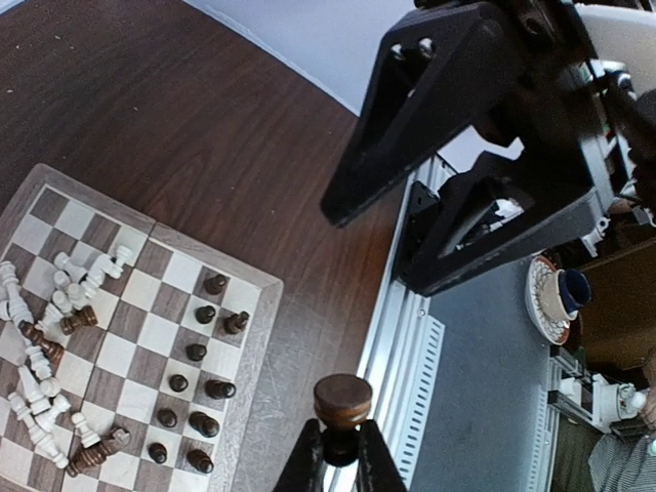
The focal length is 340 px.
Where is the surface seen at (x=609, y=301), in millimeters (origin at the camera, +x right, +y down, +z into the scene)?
(2021, 341, 2010)

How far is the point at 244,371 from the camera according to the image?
296 millimetres

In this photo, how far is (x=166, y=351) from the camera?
0.863ft

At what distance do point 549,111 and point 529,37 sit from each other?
0.02m

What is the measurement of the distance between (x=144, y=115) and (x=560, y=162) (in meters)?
0.41

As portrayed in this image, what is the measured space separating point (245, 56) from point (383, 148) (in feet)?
1.61

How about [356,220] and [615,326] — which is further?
[615,326]

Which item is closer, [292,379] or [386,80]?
[386,80]

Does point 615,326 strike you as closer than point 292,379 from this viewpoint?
No

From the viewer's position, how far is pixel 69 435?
0.19 meters

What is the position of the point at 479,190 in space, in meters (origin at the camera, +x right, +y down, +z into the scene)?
(0.064, -0.030, 0.145)

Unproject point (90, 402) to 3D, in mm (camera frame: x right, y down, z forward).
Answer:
(-197, 117, 211)

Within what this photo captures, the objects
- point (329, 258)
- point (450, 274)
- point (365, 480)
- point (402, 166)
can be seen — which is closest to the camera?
point (365, 480)

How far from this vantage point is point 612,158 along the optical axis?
0.326ft

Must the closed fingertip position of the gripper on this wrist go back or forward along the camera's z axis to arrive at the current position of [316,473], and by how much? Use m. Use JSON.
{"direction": "back", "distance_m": 0.024}

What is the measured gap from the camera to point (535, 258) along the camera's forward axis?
686 millimetres

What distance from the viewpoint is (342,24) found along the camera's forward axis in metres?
0.48

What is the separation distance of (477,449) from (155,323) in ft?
1.58

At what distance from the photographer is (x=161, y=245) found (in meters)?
0.29

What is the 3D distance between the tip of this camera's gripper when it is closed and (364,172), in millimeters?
78

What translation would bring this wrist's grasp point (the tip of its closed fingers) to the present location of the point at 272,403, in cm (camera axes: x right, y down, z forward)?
(-6.7, 9.5, 23.0)

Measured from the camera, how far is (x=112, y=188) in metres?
0.30

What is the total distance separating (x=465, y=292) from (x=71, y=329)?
0.54 m

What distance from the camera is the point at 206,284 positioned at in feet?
0.98

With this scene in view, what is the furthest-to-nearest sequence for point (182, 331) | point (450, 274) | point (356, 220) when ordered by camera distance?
point (356, 220) → point (182, 331) → point (450, 274)

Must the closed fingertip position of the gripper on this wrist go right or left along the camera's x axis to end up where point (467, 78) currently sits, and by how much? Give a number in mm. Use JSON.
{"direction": "right", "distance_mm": 32}

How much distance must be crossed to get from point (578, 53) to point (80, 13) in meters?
0.59
